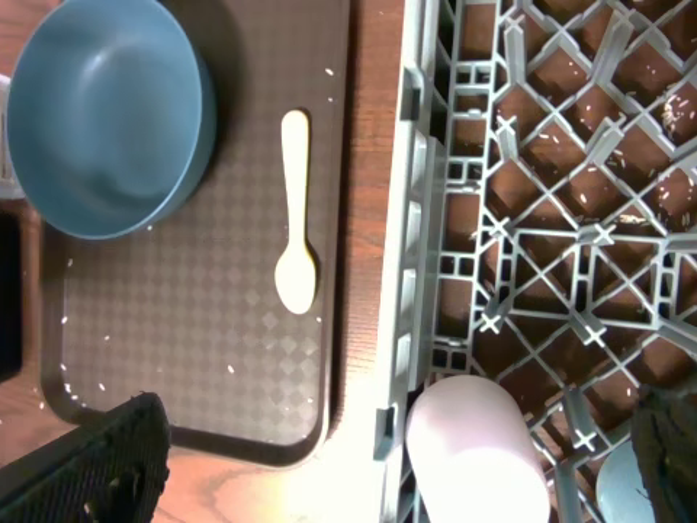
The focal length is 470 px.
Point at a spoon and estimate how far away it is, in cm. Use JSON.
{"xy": [296, 278], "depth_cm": 37.5}
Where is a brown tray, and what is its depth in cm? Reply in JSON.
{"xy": [170, 324], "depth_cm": 41.6}
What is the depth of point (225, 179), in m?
0.398
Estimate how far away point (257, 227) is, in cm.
39.0
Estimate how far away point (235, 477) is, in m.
0.402
